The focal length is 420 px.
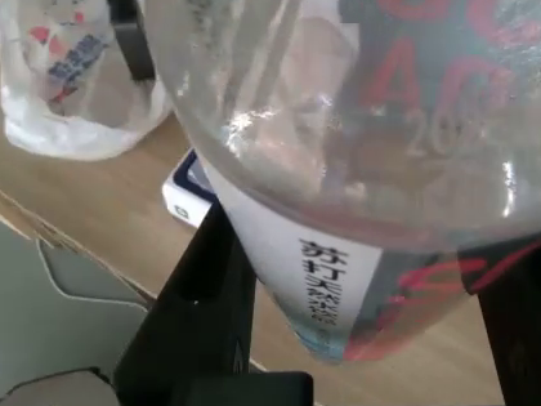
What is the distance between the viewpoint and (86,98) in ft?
2.11

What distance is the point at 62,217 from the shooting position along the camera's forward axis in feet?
1.80

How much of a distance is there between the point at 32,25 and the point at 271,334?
53.7 cm

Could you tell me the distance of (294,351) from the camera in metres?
0.46

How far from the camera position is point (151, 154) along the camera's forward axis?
23.26 inches

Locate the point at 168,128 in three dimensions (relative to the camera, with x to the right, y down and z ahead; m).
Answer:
(-0.142, -0.106, 0.613)

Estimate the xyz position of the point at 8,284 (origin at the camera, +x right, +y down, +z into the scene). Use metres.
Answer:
(-0.695, 0.216, 1.218)

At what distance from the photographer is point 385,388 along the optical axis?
0.45m

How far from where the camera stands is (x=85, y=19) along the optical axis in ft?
2.23

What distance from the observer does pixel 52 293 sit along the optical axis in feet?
3.94

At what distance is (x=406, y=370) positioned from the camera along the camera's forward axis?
45.3 cm

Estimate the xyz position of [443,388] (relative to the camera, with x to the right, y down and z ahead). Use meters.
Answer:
(0.189, 0.203, 0.443)

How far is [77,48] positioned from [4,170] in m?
0.23

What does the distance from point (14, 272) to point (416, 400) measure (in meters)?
1.16

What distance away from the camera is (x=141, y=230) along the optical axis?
0.54m
